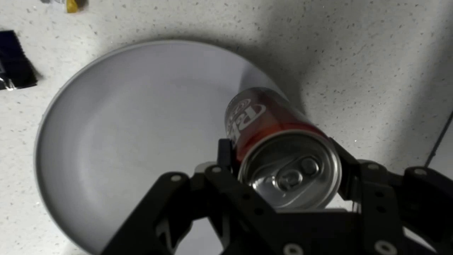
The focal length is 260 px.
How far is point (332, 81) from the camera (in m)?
0.267
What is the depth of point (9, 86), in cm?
21.0
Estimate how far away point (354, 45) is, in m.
0.256
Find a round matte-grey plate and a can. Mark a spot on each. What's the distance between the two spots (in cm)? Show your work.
Round matte-grey plate: pixel (131, 128), depth ~ 24.9 cm
Can: pixel (287, 156), depth ~ 13.7 cm
Difference in the image plane ~ 12.6 cm
Depth difference = 24.9 - 13.7 = 11.2 cm
Total distance = sqrt(difference in the image plane**2 + depth difference**2) = sqrt(12.6**2 + 11.2**2) = 16.9 cm
